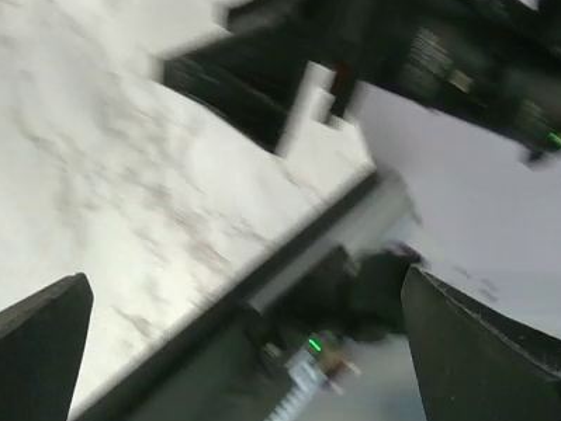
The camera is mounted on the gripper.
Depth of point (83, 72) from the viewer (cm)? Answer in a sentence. From where the picture was taken, point (83, 72) is about 47 cm away.
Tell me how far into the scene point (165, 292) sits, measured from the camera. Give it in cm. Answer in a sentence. Along the camera's viewing axis, point (165, 292) is 50 cm out.
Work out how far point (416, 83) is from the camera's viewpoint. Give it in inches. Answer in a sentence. Looking through the camera, point (416, 83) is about 11 in away.
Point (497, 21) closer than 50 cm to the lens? yes
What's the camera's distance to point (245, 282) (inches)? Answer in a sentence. The camera is separated from point (245, 282) by 23 in.
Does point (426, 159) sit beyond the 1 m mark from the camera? no
